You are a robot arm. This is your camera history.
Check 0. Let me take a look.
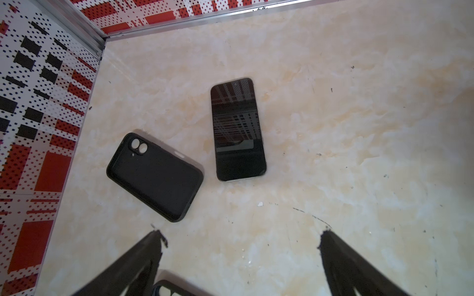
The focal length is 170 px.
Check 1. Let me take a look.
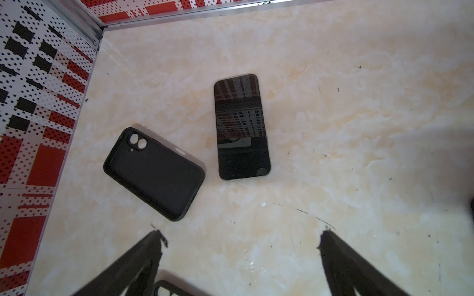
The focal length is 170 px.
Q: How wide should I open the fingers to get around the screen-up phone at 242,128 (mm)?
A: Somewhere near 69 millimetres.
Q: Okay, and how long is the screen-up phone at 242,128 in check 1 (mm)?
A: 145 millimetres or so.
